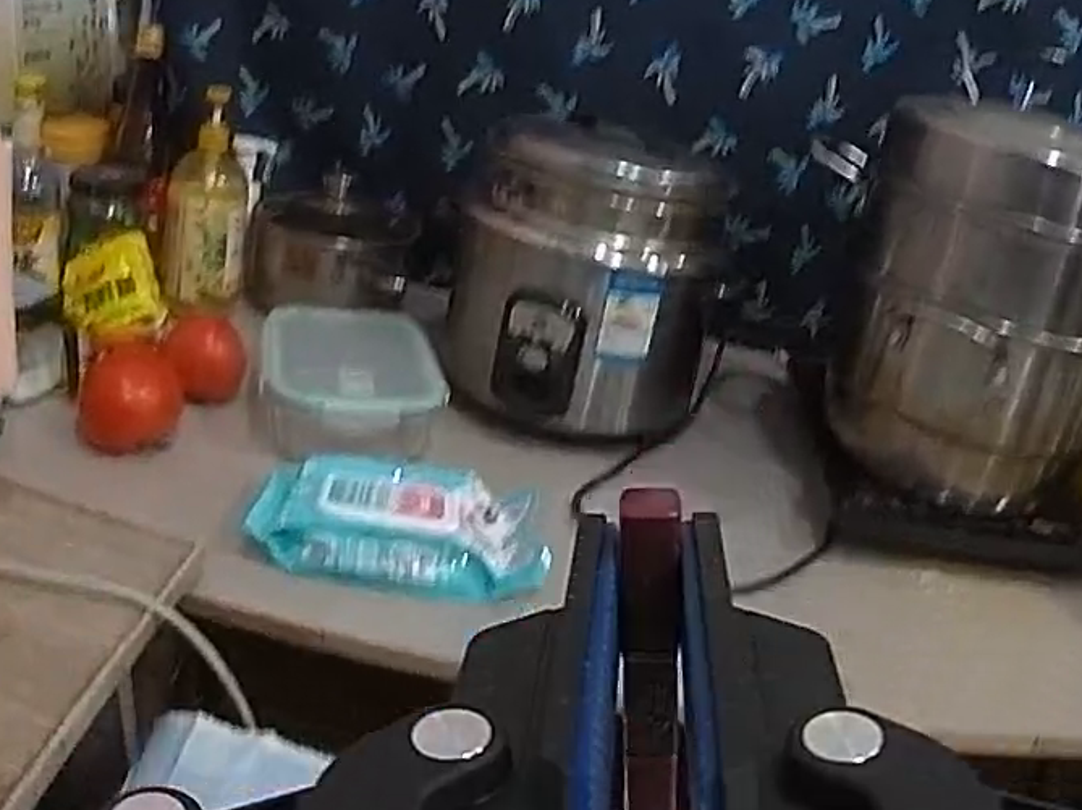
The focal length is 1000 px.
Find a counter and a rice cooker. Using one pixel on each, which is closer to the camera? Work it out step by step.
Counter: at (971, 624), depth ~ 72.1 cm
Rice cooker: at (591, 293), depth ~ 82.4 cm
Comparison: 72.1 < 82.4
Answer: counter
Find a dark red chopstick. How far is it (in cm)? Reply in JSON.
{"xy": [650, 786], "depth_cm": 11.1}
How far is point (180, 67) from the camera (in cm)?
106.7
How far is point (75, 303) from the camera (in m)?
0.810
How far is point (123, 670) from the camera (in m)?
0.454
